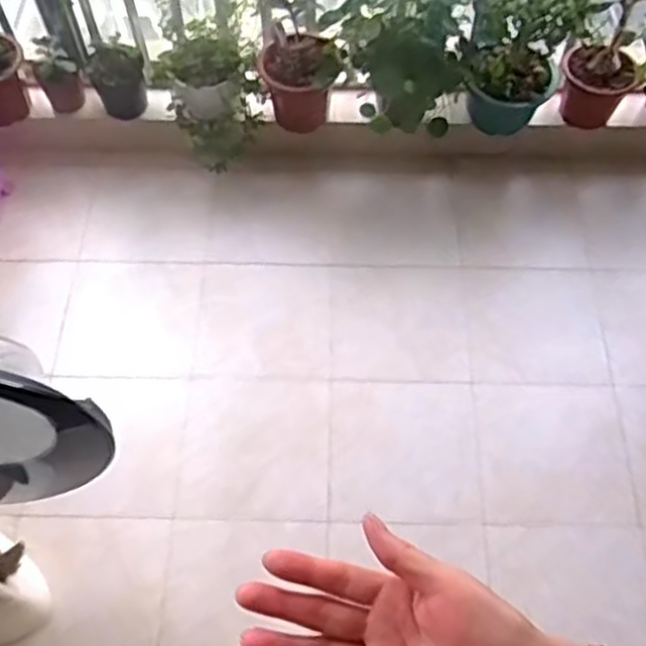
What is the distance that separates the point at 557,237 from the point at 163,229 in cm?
99.9

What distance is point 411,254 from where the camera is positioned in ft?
5.872

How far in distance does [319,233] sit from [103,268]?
0.536 meters

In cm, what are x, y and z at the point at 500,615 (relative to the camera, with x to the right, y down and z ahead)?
(9.1, 15.0, 38.6)

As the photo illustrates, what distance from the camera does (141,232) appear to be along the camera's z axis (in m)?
1.869

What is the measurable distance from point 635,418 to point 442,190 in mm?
679

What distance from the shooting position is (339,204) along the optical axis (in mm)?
1852

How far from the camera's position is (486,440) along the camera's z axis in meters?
1.517

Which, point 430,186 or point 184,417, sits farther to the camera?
point 430,186

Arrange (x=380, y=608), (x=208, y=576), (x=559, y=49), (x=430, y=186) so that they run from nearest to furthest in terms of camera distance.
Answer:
(x=380, y=608) < (x=208, y=576) < (x=559, y=49) < (x=430, y=186)

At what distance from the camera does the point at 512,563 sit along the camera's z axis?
4.629ft

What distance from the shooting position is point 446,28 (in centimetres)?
158.6

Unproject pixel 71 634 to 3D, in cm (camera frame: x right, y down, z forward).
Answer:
(-45.1, 55.8, 134.7)

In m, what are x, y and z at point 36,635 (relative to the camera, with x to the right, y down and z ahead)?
(-0.510, 0.557, 1.341)

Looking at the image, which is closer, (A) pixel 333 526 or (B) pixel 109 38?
(A) pixel 333 526

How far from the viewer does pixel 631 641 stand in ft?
4.522

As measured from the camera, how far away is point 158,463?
4.849 ft

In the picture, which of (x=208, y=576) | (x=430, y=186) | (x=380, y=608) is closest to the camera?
(x=380, y=608)

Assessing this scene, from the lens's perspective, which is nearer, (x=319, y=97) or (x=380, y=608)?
(x=380, y=608)

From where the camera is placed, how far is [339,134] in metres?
1.795

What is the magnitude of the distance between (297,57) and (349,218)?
0.399 m

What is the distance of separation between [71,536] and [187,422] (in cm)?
30.2

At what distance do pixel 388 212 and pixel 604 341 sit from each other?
0.569 metres
